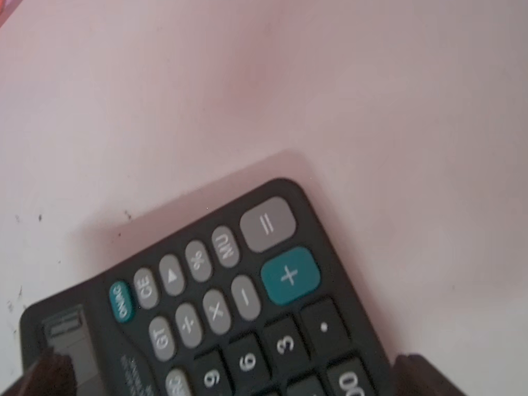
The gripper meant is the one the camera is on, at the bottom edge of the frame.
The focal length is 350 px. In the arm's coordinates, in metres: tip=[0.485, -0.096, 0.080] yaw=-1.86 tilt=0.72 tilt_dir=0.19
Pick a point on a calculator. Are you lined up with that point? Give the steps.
Calculator: pixel (242, 296)
Going straight down, the gripper lands at: (289, 329)
Offset right in the image ≈ -0.021 m
Offset up in the image ≈ 0.010 m
Image right, in the arm's axes = (cos(yaw), sin(yaw)) = (cos(-1.86), sin(-1.86)) = (-0.285, -0.958)
Image up, in the arm's axes = (-sin(yaw), cos(yaw)) = (0.958, -0.285)
Move = offset right × image right + offset up × image up = -0.021 × (-0.285, -0.958) + 0.010 × (0.958, -0.285) = (0.016, 0.017) m
New position = tip + move = (0.485, -0.096) + (0.016, 0.017) = (0.501, -0.079) m
Length of the move = √(0.016² + 0.017²) = 0.023 m
Lined up (within 0.02 m)? 0.023 ≥ 0.02, so no
